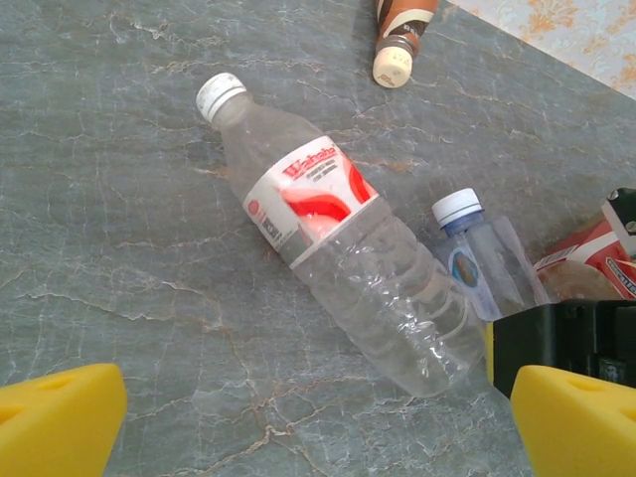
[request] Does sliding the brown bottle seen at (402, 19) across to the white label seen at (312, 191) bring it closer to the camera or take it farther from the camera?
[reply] Closer.
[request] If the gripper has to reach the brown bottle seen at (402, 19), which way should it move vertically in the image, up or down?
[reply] Up.
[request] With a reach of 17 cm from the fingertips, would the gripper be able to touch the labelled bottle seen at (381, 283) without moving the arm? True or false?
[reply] True.
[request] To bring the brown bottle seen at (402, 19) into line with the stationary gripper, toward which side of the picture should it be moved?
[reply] Left.
